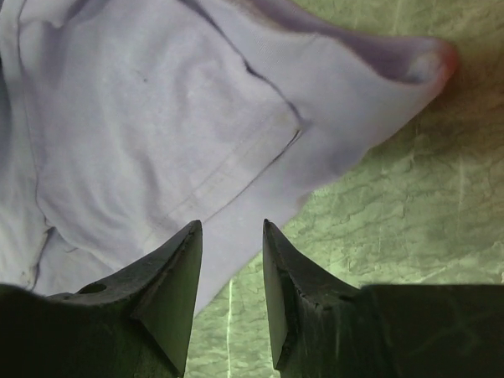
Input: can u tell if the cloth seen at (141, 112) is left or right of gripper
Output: left
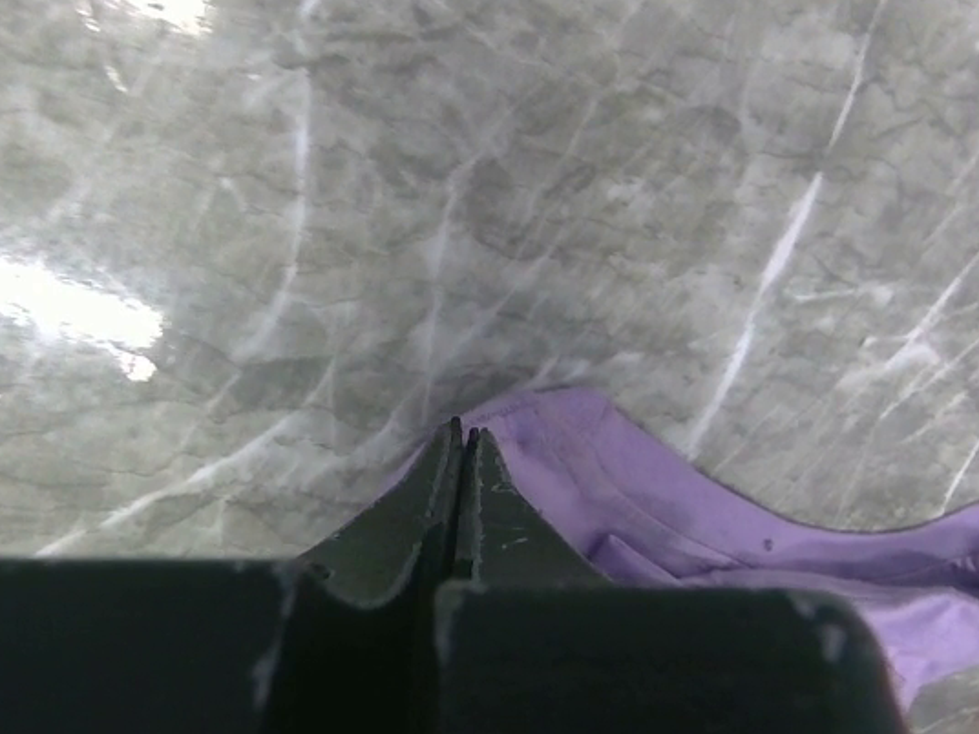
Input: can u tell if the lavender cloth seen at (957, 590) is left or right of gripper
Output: right
